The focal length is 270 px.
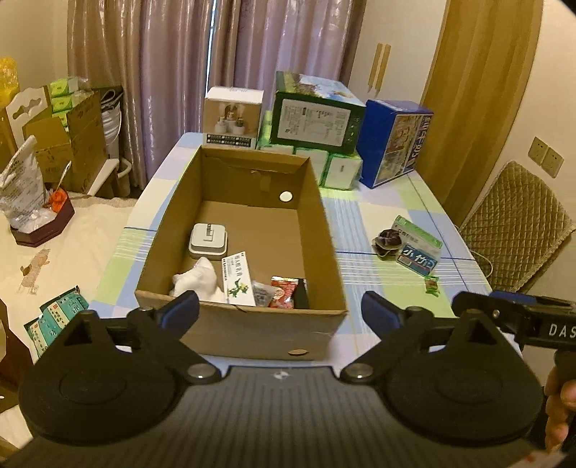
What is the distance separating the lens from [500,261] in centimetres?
78.0

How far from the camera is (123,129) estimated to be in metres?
1.435

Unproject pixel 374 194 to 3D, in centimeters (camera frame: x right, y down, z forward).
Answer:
(25.3, -8.9, 68.9)

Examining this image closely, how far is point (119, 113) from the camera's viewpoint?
1.270 metres

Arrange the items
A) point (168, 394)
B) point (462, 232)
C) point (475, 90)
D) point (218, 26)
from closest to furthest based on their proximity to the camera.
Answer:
point (168, 394) → point (475, 90) → point (462, 232) → point (218, 26)

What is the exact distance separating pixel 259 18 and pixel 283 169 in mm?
1232

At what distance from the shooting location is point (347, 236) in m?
0.549

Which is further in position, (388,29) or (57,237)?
(388,29)

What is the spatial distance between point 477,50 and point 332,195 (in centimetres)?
76.7

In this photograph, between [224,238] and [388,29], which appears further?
[388,29]

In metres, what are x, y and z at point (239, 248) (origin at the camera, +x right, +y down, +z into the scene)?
(-0.074, 0.037, 0.474)

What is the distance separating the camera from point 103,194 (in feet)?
3.795

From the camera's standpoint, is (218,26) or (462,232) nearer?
(462,232)

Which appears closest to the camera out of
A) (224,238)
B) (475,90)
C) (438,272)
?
(224,238)

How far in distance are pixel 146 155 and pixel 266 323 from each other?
1.755 m

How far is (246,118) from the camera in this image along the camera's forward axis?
1.914 ft

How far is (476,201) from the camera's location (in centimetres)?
101.0

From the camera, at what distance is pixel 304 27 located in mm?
1204

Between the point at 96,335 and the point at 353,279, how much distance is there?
1.465ft

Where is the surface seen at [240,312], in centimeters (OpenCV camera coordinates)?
(-3.8, 7.9, 24.2)

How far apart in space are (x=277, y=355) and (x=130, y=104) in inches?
65.48

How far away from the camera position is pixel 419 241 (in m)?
0.494

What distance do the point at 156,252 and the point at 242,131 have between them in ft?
1.342
